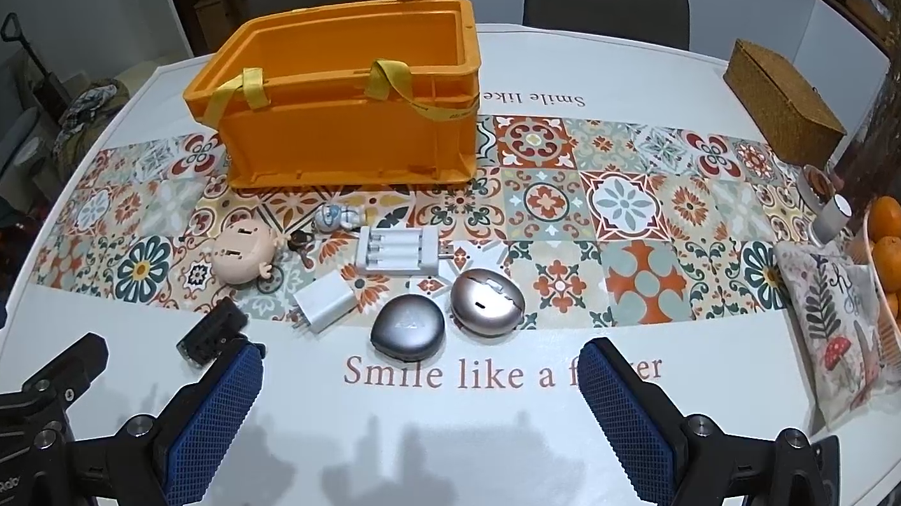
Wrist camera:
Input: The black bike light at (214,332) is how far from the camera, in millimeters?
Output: 305 millimeters.
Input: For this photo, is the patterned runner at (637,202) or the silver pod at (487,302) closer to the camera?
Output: The silver pod.
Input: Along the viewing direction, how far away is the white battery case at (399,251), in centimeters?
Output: 36.9 centimeters.
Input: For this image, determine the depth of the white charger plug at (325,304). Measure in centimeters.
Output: 32.1 centimeters.
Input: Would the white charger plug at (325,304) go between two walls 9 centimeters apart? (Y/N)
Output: Y.
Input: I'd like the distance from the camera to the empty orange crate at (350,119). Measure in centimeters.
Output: 35.5 centimeters.
